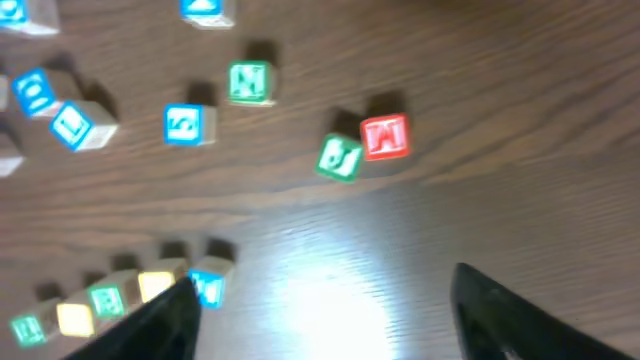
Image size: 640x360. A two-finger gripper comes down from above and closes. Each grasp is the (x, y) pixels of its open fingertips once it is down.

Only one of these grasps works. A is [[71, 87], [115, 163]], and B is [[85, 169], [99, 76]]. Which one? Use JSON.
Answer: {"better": "B", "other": "blocked"}

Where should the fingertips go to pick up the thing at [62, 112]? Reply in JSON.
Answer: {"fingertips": [[69, 153], [119, 96]]}

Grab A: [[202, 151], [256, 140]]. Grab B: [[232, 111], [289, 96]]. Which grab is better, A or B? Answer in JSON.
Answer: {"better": "B", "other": "misses"}

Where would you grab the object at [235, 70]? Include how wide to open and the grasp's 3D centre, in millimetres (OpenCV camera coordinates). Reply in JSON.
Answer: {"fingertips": [[237, 127], [281, 42]], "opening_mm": 76, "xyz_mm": [-47, -75, 263]}

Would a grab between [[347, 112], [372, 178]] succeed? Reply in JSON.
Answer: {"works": true}

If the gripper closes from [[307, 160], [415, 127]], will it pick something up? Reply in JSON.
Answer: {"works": true}

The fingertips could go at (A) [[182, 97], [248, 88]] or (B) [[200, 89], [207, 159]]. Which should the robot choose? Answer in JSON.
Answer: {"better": "B", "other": "finger_hits_object"}

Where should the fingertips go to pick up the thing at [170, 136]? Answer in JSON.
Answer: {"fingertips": [[160, 112], [236, 131]]}

